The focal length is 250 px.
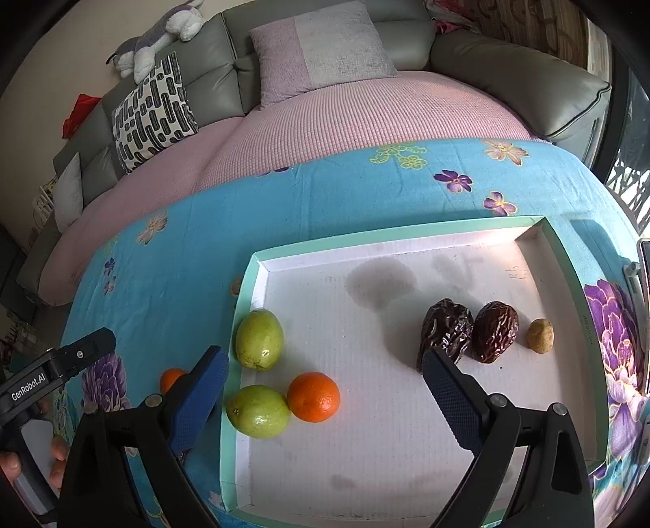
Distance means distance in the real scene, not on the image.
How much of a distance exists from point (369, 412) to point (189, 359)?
0.595 ft

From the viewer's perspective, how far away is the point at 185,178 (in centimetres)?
50.5

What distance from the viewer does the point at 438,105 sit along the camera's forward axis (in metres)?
0.353

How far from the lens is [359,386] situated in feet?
0.551

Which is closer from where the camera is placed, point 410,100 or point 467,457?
point 467,457

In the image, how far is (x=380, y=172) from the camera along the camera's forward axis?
0.287 metres

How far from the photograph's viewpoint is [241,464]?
14.6 cm

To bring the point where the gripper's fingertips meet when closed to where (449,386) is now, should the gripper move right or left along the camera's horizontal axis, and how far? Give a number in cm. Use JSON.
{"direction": "right", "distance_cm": 4.8}

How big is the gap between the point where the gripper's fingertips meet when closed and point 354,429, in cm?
7.6

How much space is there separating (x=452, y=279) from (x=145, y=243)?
0.466m

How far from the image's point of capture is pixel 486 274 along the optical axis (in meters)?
0.183

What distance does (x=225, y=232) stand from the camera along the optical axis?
304mm

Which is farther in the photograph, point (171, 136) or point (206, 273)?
point (171, 136)

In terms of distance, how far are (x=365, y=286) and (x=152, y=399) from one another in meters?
0.177

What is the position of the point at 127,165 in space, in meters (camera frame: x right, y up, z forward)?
(-0.763, 0.442, 0.667)

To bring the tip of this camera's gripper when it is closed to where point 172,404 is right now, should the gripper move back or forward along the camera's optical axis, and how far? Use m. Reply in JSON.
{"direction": "back", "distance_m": 0.066}

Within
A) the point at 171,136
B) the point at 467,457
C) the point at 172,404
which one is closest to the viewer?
the point at 172,404

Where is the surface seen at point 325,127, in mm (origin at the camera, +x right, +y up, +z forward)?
(3, 276, 393)

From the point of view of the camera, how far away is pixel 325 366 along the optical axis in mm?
183

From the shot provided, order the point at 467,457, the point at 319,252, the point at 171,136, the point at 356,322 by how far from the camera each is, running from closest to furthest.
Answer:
the point at 467,457
the point at 356,322
the point at 319,252
the point at 171,136

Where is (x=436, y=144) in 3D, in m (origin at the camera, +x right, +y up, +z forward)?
(0.162, 0.195, 0.295)

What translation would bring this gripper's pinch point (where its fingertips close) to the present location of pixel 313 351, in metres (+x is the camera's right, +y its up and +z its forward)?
(-0.009, -0.020, 0.062)

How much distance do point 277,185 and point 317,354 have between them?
24.3 cm

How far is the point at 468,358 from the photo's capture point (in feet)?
0.508

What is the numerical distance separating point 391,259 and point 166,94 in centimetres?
95.8

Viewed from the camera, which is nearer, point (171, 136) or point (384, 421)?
point (384, 421)

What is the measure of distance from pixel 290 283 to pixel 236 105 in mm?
881
